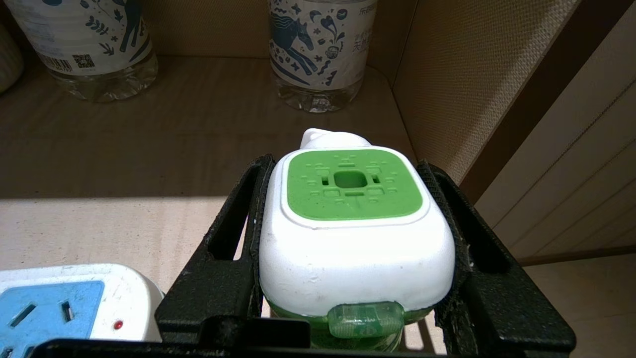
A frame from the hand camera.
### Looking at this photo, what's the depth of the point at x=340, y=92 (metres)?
Maybe 0.248 metres.

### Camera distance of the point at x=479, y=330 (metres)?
Depth: 0.069 metres.

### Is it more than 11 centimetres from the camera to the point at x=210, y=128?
yes

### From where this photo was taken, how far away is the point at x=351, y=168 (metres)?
Close to 0.093 metres.

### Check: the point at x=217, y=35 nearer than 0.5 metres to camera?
yes

